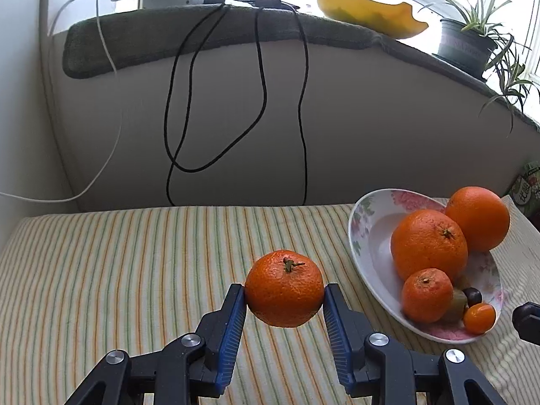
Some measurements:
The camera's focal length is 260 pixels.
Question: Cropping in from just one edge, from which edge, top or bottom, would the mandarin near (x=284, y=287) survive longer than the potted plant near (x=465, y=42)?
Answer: Top

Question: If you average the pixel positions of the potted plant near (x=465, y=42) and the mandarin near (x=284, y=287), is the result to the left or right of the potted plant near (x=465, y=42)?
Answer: Left

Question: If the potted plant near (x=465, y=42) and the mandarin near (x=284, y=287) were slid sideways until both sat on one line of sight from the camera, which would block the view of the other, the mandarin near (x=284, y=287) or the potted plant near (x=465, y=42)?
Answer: The mandarin

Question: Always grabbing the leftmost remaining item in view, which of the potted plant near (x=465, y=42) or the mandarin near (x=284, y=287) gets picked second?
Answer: The potted plant

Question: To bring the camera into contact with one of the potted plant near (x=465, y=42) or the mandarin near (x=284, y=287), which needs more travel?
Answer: The potted plant

